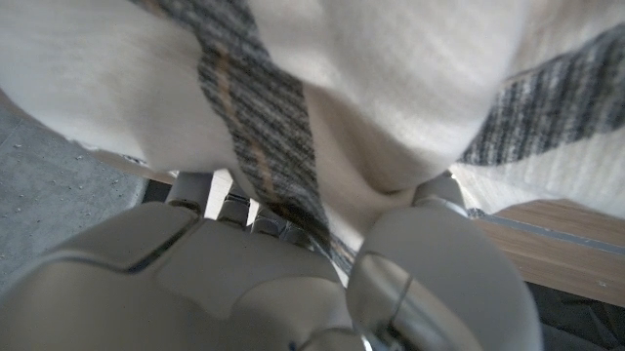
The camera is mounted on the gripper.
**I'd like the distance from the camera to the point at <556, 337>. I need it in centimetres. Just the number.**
49

